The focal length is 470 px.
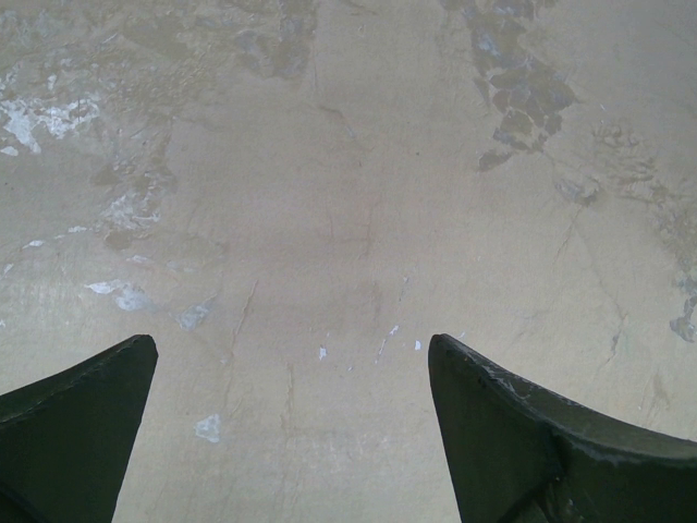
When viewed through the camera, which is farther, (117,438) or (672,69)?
(672,69)

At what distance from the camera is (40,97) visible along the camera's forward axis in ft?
0.831

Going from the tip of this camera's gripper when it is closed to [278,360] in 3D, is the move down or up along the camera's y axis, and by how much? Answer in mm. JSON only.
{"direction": "down", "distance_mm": 38}

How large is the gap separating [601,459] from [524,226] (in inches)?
13.15

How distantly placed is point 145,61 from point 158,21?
0.027 meters

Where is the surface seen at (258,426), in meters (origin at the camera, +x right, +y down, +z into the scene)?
(-0.058, 0.105, 0.294)

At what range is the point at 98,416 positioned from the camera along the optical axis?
103mm

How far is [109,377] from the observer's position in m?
0.109

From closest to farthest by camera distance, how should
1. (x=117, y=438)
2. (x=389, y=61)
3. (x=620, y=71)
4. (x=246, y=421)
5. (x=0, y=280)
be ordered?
1. (x=117, y=438)
2. (x=0, y=280)
3. (x=246, y=421)
4. (x=389, y=61)
5. (x=620, y=71)

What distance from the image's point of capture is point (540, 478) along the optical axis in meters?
0.079

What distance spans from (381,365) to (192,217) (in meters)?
0.161

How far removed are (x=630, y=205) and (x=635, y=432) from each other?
39.9 cm

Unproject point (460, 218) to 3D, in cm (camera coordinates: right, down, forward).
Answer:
(8.2, -3.2, 35.5)

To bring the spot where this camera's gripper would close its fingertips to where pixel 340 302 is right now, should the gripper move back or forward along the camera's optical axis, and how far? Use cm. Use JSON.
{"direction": "forward", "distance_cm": 17.0}

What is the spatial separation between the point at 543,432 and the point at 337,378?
24.5 centimetres

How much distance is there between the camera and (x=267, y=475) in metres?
0.295

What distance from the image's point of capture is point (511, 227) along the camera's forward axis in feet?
1.219

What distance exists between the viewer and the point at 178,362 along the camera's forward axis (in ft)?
0.908

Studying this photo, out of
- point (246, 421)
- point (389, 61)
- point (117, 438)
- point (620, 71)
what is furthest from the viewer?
point (620, 71)

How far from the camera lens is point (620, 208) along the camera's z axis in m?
0.415

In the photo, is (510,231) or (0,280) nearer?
(0,280)

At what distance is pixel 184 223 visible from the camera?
281 millimetres

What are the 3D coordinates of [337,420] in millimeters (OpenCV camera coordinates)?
(-8, 106, 314)

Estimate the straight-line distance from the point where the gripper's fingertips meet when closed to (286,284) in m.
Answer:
0.159

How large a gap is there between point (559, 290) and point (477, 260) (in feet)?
0.266

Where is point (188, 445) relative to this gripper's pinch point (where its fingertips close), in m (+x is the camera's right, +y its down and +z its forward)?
(-0.080, 0.086, 0.131)

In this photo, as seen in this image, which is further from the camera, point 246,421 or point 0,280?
point 246,421
